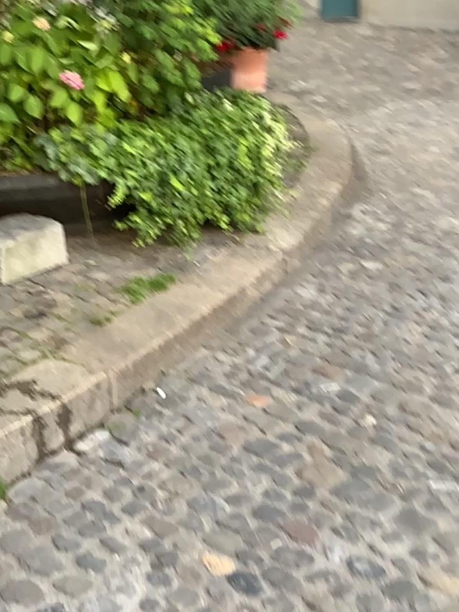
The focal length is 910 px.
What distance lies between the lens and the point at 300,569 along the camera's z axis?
238cm

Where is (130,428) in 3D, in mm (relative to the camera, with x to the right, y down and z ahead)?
(-344, 426, 3187)

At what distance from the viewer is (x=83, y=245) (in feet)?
14.7

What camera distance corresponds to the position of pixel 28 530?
266cm

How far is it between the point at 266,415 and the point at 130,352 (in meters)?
0.64

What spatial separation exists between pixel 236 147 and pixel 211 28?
0.60 metres

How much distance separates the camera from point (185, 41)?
4.21 m

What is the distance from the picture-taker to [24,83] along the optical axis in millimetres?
4159

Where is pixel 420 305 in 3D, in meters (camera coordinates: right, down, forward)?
(0.83, 0.00, 4.00)

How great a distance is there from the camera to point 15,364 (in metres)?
3.38

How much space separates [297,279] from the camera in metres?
4.35

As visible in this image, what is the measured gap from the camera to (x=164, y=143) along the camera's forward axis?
4.26 meters

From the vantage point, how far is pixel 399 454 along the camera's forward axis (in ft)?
9.46

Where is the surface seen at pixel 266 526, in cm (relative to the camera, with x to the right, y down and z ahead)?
(10, 61, 257)
